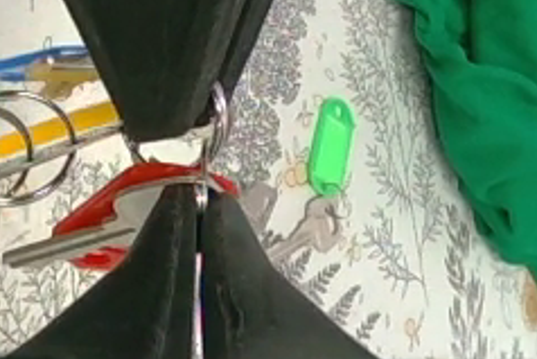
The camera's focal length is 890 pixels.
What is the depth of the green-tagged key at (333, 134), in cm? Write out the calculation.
Real size ≈ 4.8 cm
Opposite edges: (322, 195), (340, 100)
Apparent size = √((340 - 322)² + (195 - 100)²) = 97 px
Depth = focal length · real size / apparent size = 890 · 4.8 / 97 = 44.0 cm
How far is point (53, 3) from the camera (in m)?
0.323
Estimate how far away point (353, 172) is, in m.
0.424
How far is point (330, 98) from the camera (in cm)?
41.8
